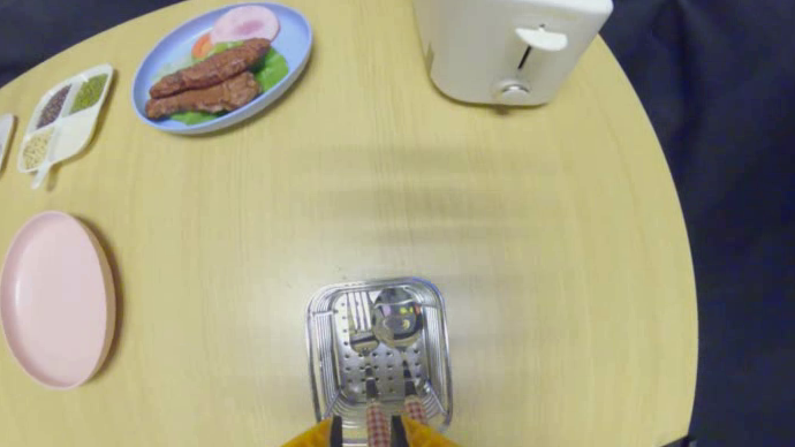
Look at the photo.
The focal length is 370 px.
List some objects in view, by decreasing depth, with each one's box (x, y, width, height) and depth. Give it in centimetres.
1. blue plate: [130, 2, 182, 133]; 31.8 cm
2. pink ham slice: [211, 6, 69, 39]; 31.8 cm
3. green lettuce leaf: [168, 41, 121, 85]; 31.6 cm
4. grilled meat: [144, 71, 116, 50]; 29.0 cm
5. grilled meat: [149, 38, 122, 61]; 28.8 cm
6. metal draining tray: [306, 278, 147, 167]; 27.3 cm

